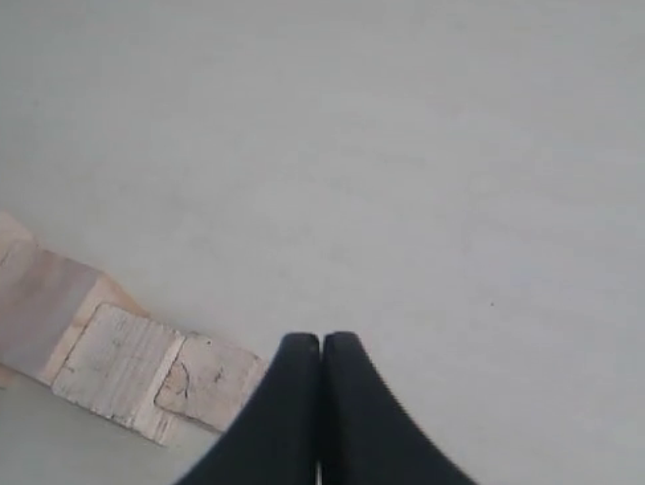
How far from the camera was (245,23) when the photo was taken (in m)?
0.486

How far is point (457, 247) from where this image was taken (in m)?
0.373

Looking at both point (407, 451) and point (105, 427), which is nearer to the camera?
point (407, 451)

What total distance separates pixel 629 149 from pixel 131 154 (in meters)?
0.318

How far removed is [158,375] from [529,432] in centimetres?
18.1

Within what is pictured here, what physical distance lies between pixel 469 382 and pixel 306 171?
16.2 cm

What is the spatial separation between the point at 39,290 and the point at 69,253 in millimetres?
91

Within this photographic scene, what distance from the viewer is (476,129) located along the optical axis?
1.331 feet

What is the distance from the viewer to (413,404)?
1.116 feet

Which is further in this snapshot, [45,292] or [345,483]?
[45,292]

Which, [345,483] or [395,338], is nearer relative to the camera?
[345,483]

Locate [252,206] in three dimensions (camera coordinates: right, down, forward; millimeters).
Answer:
(-44, -23, 411)

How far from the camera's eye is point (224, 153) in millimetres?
434

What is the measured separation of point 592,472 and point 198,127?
31.2cm

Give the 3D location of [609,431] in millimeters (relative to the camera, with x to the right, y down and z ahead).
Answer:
(136, 89, 319)

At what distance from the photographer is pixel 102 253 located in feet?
1.368

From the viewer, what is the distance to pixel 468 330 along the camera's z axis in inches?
13.84

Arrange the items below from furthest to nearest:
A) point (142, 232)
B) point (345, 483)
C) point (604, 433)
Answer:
point (142, 232) > point (604, 433) > point (345, 483)

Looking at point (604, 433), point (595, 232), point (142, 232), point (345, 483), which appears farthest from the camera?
point (142, 232)

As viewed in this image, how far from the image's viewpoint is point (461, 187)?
1.279ft

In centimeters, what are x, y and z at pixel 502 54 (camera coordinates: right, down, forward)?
(11.9, -12.4, 42.7)

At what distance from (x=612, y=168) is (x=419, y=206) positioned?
0.366ft

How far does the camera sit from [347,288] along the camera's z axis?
0.375 metres
